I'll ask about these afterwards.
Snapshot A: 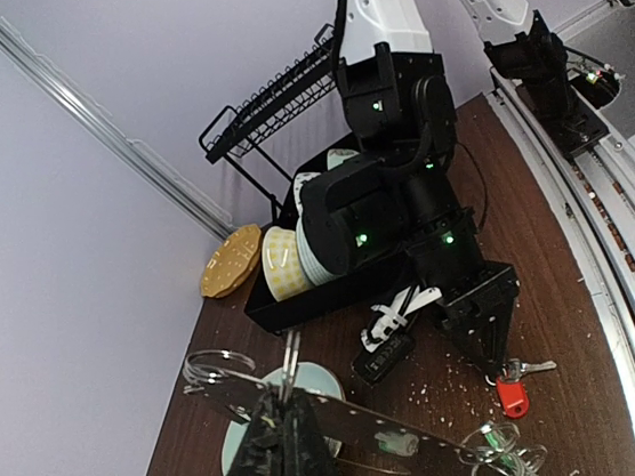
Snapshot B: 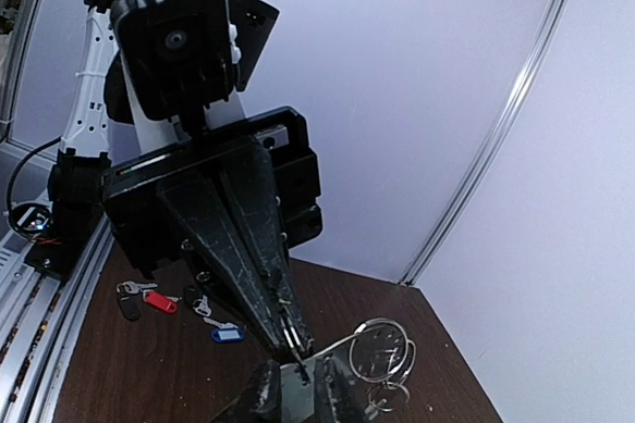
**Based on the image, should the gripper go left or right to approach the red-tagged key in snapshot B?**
Left

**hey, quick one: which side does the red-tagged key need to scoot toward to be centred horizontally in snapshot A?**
Left

